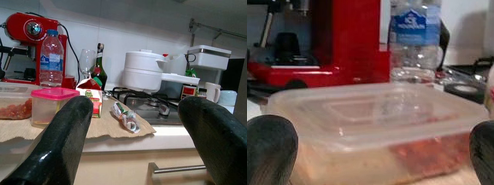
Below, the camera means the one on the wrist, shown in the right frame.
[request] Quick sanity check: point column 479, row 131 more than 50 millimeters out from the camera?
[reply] Yes
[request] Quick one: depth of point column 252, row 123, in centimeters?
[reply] Its depth is about 9.1 centimeters.
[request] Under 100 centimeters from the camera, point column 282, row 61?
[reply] Yes
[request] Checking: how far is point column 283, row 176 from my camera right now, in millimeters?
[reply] Approximately 91 millimeters.
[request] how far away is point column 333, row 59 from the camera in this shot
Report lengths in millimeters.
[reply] Approximately 574 millimeters.
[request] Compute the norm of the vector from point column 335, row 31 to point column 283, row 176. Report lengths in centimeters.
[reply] Close to 48.5 centimeters.
